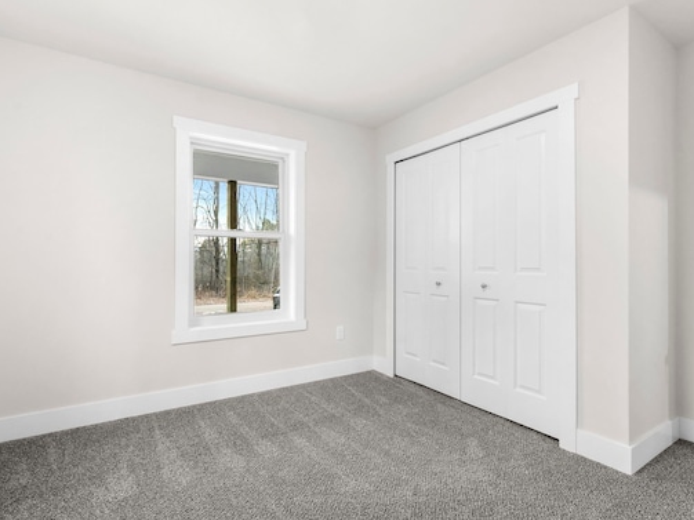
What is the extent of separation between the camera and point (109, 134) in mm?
2678

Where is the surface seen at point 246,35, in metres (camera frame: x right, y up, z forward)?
(-0.59, 1.32, 2.34)

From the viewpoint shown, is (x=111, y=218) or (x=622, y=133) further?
(x=111, y=218)

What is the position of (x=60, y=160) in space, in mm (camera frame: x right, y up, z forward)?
(-1827, 632, 2505)

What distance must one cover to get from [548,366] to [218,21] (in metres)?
2.78

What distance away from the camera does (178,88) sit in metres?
2.94

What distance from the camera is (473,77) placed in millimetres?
2900

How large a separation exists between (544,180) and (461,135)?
30.3 inches

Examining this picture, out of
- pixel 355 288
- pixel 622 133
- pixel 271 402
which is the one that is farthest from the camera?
pixel 355 288

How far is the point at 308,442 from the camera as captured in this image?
7.81 ft

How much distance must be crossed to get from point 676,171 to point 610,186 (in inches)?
27.2

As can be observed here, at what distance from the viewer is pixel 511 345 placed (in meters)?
2.71

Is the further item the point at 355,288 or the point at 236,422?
the point at 355,288

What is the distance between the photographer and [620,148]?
2148 millimetres

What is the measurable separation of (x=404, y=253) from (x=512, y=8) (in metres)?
2.00

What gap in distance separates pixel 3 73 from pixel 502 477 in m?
3.58

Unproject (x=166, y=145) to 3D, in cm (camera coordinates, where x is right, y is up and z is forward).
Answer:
(-132, 84, 289)

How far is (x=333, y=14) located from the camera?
2160 millimetres

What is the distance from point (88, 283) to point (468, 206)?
269 cm

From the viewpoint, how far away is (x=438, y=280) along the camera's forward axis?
3297 millimetres

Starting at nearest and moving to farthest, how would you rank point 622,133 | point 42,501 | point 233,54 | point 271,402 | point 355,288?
point 42,501, point 622,133, point 233,54, point 271,402, point 355,288

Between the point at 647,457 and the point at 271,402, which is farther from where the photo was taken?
the point at 271,402

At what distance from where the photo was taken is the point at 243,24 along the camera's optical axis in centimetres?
223
